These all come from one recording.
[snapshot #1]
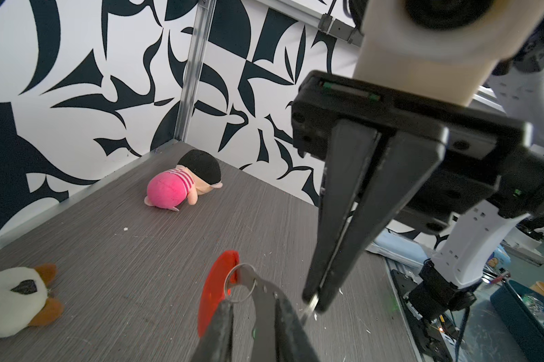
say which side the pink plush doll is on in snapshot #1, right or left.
left
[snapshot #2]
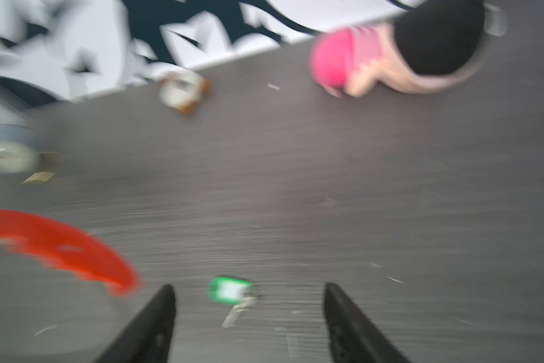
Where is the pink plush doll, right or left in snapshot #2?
right
